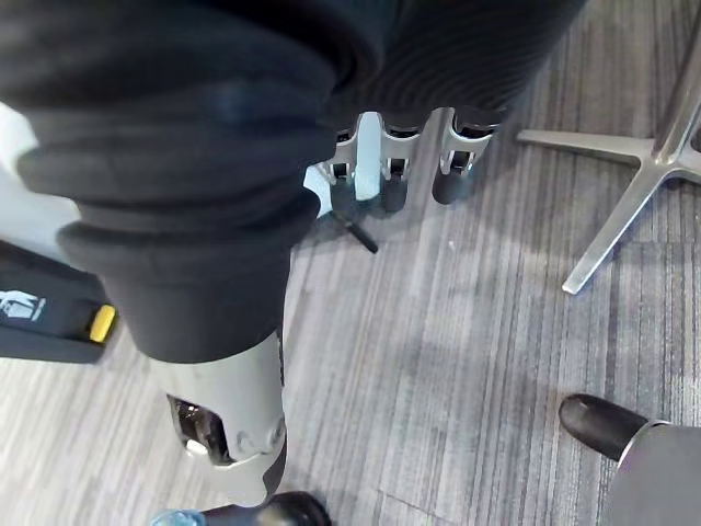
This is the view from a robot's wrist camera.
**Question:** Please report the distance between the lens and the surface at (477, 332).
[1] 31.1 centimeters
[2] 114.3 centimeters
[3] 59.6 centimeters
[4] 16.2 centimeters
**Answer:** 3

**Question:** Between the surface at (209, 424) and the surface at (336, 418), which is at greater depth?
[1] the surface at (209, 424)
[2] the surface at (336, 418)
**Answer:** 2

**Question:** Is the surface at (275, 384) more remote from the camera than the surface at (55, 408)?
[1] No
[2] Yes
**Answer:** 1

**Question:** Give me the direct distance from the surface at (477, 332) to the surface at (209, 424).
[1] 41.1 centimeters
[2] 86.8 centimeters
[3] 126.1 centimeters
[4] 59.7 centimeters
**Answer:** 4

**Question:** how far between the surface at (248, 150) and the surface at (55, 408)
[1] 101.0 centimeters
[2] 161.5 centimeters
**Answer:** 2

